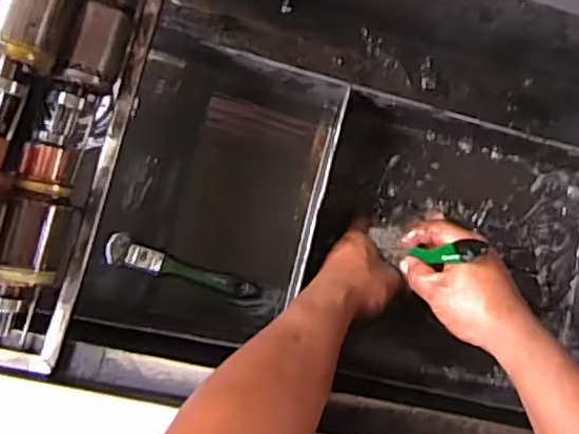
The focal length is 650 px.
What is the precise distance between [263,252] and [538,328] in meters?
0.38

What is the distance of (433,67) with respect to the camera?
2.439ft

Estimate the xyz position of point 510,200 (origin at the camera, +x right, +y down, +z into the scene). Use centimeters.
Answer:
(25.9, -1.9, 72.6)

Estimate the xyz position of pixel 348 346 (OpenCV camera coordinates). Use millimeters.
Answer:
(65, 136, 692)

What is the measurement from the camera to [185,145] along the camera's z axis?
905 mm

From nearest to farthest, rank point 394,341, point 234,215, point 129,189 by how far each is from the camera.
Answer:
1. point 394,341
2. point 234,215
3. point 129,189

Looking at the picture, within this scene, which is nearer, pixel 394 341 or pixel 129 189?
pixel 394 341

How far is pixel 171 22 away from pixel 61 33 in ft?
0.95

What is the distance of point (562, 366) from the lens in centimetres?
49.3

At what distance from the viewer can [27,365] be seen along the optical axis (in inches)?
21.31

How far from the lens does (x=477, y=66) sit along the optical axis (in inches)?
28.98

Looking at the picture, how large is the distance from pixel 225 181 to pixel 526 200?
1.186ft

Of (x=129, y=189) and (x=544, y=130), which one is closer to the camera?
(x=544, y=130)

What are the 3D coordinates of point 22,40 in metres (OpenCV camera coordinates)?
(-0.172, -0.118, 0.461)

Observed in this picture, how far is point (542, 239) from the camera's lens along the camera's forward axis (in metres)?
0.72

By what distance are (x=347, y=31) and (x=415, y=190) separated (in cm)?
21.7

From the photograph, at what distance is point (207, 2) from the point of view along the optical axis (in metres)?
0.75

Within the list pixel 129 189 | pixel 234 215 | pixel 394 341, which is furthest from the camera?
pixel 129 189

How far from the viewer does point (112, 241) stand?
2.356 feet

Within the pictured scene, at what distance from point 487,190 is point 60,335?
457 millimetres

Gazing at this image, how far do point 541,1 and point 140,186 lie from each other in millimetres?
558

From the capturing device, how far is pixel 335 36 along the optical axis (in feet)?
2.56
